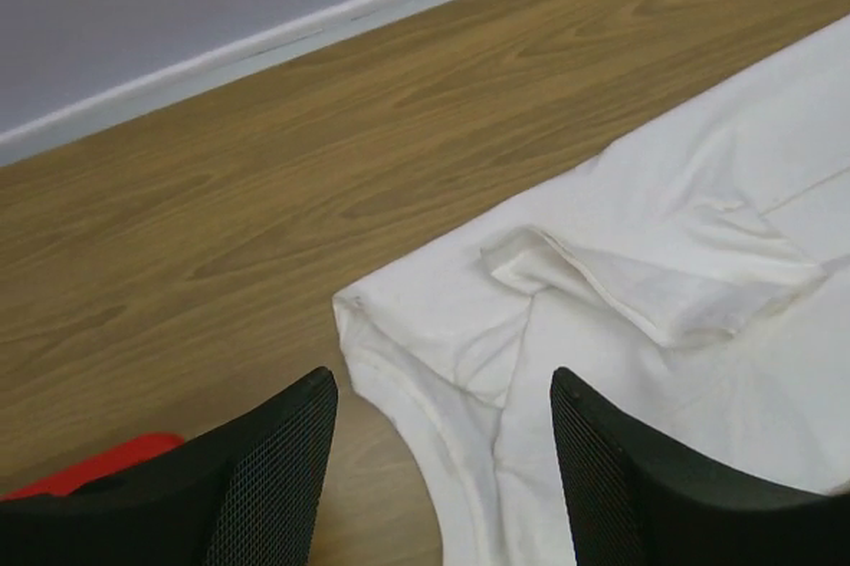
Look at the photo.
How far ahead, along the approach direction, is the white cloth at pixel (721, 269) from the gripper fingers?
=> 175 millimeters in the pointing direction.
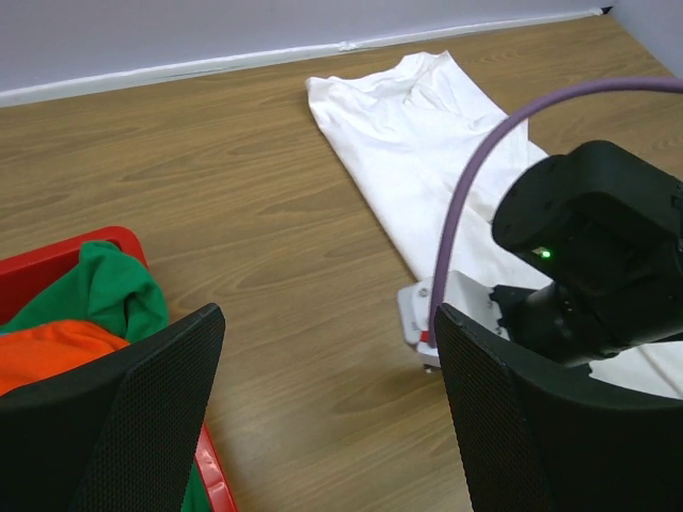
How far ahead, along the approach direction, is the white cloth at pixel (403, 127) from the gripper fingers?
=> 396 millimeters in the pointing direction.
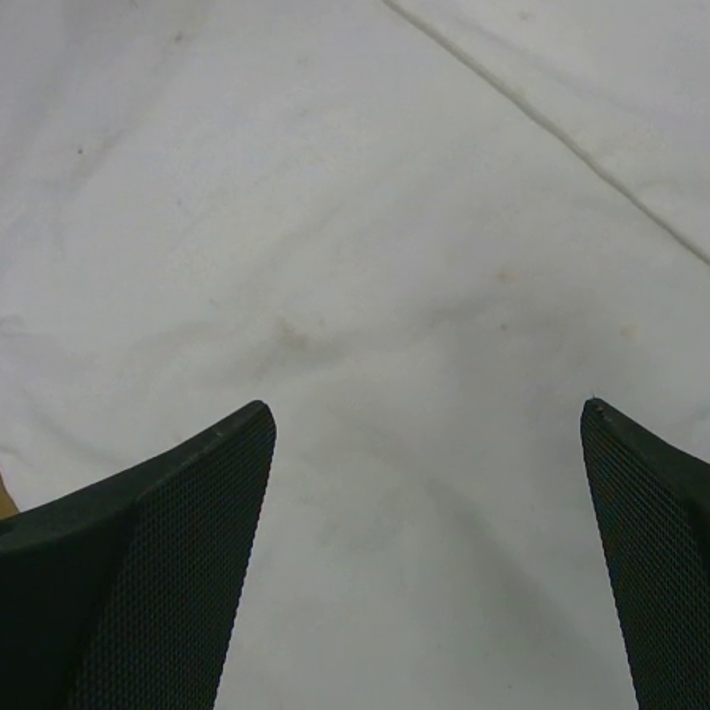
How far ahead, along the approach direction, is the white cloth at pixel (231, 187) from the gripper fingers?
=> 151 millimeters in the pointing direction.
